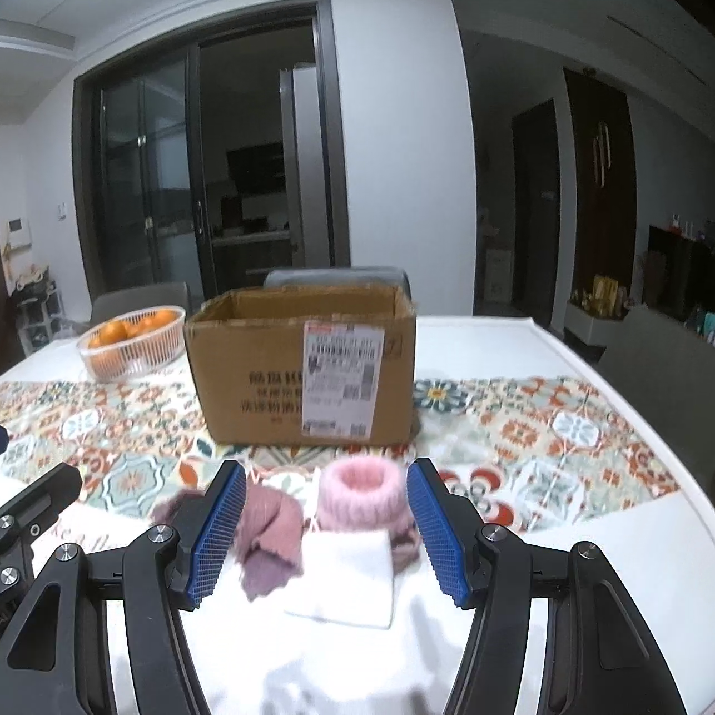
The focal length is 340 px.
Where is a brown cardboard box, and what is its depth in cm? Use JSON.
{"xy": [247, 357], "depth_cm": 33.3}
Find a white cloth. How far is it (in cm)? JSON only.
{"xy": [346, 585], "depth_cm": 22.7}
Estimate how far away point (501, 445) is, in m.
0.357
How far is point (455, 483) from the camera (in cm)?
31.4
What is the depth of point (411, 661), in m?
0.164
